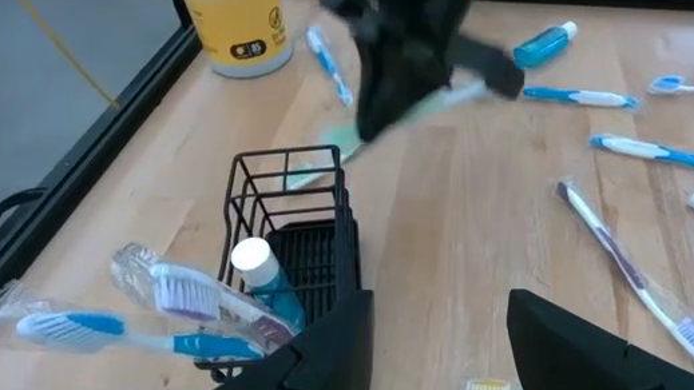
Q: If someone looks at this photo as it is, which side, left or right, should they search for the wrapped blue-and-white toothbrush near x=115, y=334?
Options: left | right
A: left
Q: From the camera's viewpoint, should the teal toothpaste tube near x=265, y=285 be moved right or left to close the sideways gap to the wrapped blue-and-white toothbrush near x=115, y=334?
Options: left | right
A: left
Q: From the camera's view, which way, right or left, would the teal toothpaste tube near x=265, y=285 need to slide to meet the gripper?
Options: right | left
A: right
